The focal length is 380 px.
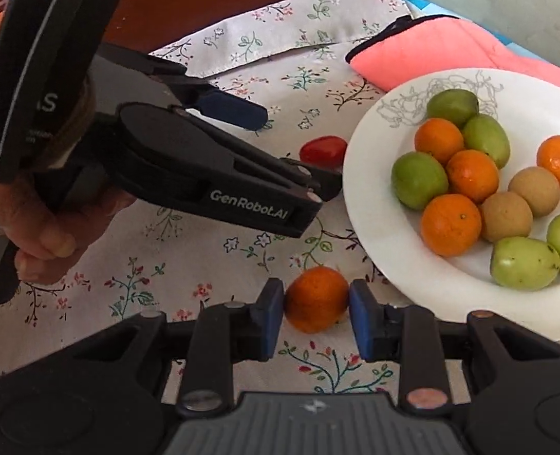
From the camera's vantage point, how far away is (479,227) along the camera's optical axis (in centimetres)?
16.7

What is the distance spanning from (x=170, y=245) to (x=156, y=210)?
0.033 metres

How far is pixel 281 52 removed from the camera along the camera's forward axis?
0.350m

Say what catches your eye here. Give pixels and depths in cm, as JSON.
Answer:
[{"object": "white plate", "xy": [371, 182], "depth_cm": 21.1}, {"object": "red cherry tomato", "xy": [323, 151], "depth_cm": 22.9}, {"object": "pink cloth mitt", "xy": [448, 53], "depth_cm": 26.2}]

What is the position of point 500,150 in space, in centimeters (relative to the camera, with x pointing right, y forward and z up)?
(12.4, 18.7, 4.2)

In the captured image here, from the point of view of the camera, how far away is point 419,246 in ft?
0.609

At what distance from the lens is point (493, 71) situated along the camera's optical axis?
23.6cm

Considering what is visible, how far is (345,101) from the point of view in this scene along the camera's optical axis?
28.0 centimetres

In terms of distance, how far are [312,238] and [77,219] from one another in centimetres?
12.3

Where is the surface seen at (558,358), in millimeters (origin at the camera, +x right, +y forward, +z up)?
(55, 59, -28)

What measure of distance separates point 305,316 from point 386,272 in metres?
0.058

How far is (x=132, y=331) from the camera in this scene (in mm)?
83

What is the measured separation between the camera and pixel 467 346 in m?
0.082

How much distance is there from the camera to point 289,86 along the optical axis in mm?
306

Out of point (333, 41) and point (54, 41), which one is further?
point (333, 41)

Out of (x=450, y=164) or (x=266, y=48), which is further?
(x=266, y=48)

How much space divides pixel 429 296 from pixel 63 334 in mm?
209

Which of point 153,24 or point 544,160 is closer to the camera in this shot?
point 544,160
